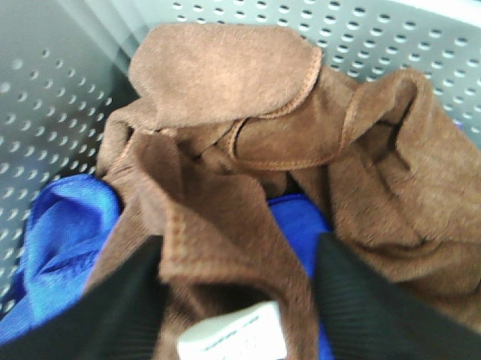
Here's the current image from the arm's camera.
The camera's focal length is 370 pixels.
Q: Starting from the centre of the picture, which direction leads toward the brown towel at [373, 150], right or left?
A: right
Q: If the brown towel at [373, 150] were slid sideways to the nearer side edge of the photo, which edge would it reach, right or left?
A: right
